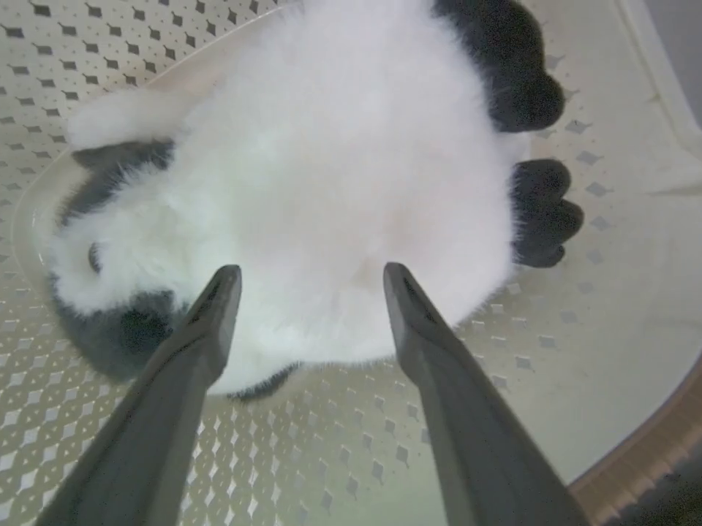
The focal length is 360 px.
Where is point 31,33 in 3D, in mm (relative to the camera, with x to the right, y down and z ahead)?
(-124, -89, 118)

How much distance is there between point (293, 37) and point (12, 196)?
0.187 m

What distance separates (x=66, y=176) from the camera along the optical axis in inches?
7.45

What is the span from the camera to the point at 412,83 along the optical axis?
4.16 inches

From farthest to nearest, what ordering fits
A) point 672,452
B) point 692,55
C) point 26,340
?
point 692,55 → point 26,340 → point 672,452

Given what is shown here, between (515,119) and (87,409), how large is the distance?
0.818 feet

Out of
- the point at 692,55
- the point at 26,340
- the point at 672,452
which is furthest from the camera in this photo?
the point at 692,55

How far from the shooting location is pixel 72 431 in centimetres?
17.3

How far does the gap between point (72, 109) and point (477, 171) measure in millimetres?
198

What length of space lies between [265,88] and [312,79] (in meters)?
0.015

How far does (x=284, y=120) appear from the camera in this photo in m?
0.107

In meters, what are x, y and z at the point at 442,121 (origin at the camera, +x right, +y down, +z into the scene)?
(0.027, -0.044, 0.111)

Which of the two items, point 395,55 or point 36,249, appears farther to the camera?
point 36,249

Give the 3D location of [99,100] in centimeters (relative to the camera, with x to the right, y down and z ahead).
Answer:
(-12.9, -8.3, 16.5)

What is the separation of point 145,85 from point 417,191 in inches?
6.61

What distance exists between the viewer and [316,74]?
0.343ft

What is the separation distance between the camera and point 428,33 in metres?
0.102

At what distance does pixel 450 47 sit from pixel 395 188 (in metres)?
0.044

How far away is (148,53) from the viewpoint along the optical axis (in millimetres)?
165

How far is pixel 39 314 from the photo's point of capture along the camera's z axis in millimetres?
188

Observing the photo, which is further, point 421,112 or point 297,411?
point 297,411

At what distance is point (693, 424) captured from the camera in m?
0.102

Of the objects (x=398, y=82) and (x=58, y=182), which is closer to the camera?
(x=398, y=82)
